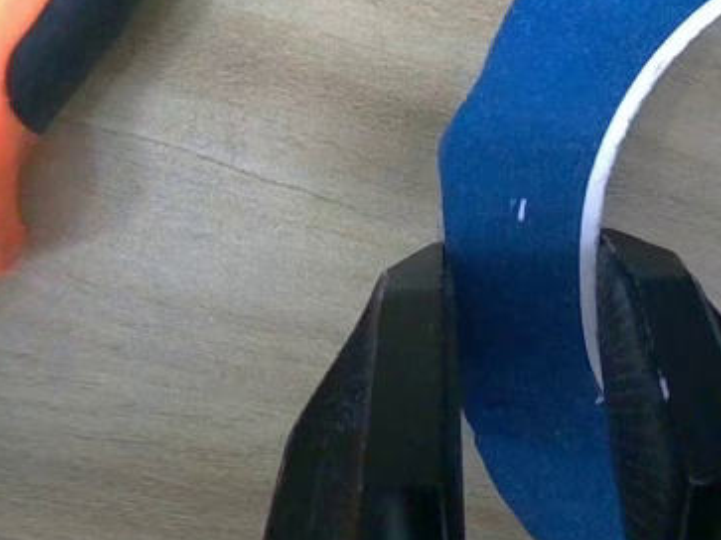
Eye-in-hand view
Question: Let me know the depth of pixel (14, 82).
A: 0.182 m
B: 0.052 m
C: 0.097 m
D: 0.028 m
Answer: C

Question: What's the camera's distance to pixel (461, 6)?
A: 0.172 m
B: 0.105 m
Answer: B

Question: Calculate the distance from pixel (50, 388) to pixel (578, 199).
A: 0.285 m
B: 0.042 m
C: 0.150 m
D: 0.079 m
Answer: D

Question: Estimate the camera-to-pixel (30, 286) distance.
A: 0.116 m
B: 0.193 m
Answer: A

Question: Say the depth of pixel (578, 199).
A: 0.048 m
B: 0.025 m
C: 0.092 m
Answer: C

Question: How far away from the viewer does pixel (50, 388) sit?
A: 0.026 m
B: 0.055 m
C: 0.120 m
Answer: C

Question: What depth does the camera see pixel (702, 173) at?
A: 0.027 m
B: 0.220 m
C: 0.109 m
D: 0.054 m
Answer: C

